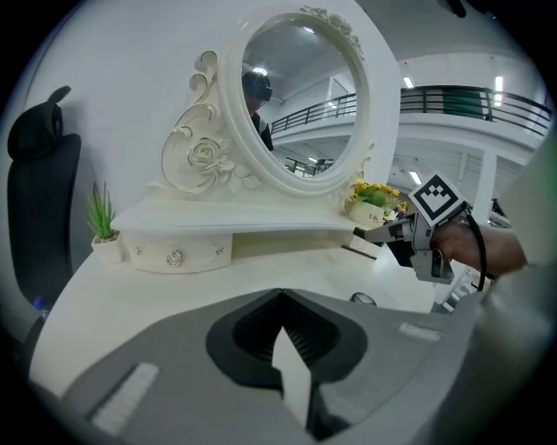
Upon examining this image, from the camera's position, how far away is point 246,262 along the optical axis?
0.251 meters

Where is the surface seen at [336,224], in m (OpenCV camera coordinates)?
(0.149, 0.001, 0.330)

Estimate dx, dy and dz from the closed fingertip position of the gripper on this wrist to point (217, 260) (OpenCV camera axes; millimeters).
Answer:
(-112, 7, 93)

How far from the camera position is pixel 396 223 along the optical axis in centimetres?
18.6

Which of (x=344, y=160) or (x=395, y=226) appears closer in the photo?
(x=395, y=226)

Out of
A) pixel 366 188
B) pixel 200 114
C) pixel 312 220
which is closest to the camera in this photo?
pixel 200 114

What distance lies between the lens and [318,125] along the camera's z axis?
3148 mm

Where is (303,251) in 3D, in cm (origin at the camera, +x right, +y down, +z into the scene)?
(6.3, 7.3, 34.3)

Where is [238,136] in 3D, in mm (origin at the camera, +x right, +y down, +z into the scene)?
(-81, -177, 228)

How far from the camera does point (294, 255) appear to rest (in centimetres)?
31.8

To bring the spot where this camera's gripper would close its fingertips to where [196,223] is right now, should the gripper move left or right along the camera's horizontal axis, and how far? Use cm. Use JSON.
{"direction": "left", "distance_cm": 11.9}

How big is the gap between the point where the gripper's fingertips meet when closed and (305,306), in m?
0.036

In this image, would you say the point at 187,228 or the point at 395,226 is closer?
the point at 187,228

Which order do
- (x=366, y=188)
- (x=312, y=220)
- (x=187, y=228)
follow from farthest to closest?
(x=366, y=188)
(x=312, y=220)
(x=187, y=228)

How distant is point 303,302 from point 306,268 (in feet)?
0.669

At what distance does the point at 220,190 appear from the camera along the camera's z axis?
0.876ft

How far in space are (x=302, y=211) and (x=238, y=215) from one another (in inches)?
8.59

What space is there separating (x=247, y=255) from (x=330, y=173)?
0.359m

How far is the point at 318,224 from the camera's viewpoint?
29.2 centimetres

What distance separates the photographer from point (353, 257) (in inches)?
14.56

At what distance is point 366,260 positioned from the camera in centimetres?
36.8

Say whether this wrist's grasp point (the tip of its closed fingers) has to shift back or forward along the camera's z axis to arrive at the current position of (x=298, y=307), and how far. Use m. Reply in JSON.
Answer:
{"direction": "back", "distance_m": 0.030}

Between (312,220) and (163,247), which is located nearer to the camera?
(163,247)

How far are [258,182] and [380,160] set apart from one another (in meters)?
0.630

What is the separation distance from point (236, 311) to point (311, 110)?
16.995 ft

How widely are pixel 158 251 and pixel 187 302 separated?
0.083 meters

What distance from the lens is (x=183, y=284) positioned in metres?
0.160
